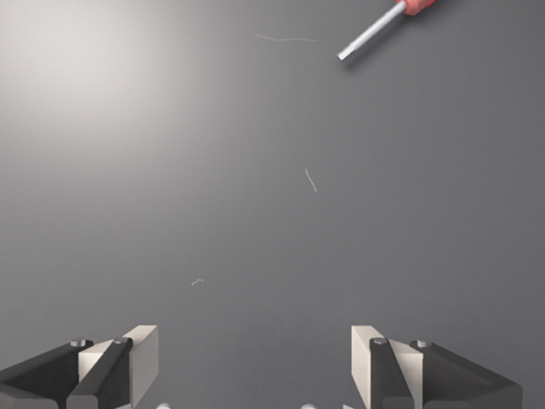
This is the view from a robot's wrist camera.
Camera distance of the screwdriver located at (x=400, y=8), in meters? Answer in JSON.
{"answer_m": 0.215}
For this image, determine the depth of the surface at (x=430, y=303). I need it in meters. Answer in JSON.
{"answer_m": 0.236}
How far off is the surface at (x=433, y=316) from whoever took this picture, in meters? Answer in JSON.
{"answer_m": 0.236}
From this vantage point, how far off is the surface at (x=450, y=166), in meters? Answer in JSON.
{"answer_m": 0.232}
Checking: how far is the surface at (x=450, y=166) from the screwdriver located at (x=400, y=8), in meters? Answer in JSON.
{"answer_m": 0.098}
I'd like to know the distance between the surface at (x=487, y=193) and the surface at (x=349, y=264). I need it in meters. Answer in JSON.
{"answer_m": 0.097}
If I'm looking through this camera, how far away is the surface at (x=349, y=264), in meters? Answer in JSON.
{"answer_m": 0.235}
